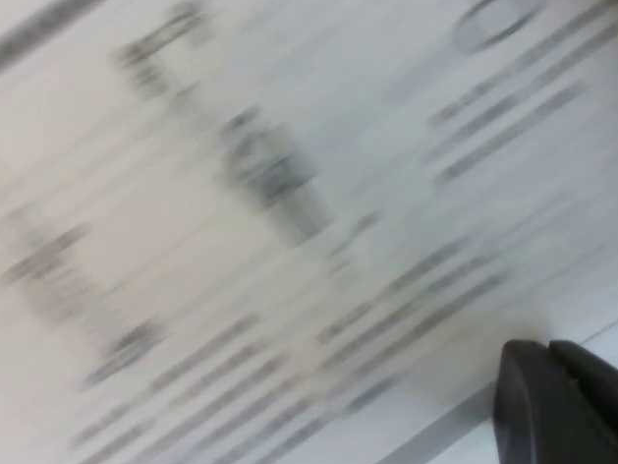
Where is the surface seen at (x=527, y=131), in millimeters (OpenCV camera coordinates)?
(42, -20, 117)

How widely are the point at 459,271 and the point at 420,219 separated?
13mm

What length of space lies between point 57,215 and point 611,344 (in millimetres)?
114

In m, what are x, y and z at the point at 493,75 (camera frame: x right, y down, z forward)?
(0.036, -0.030, 0.116)

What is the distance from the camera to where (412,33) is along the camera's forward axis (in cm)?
11.5

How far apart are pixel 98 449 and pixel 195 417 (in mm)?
21

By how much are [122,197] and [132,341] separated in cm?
2.9

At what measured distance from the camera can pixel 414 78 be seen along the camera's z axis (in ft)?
0.379

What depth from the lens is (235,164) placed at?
0.117 meters

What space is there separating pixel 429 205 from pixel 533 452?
53 mm

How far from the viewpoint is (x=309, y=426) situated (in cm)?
12.2

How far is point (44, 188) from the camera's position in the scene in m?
0.117

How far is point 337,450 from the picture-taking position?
0.402 feet

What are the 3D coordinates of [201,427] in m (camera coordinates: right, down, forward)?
(-0.022, 0.040, 0.122)

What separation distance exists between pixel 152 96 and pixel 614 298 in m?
0.100

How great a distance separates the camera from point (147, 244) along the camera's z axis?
0.388 feet

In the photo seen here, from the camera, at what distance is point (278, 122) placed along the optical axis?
116 millimetres

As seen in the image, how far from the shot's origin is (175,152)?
116mm
